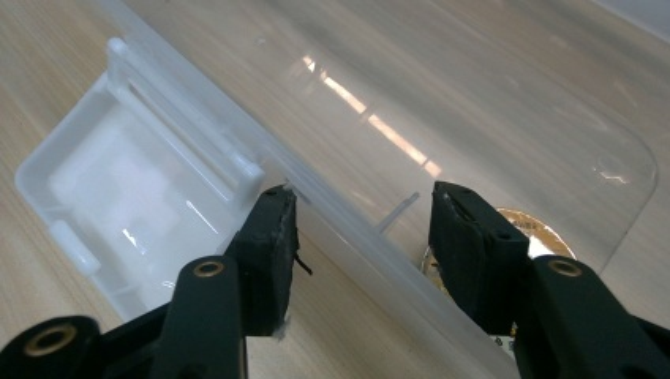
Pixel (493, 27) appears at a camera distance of 9.0in.
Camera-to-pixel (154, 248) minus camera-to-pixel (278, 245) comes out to 3.7in.
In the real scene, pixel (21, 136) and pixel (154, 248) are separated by 4.2in, point to point.
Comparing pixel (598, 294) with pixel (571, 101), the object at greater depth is pixel (571, 101).
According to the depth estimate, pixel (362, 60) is 8.5in from the camera.
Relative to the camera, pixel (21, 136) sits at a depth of 7.6in.
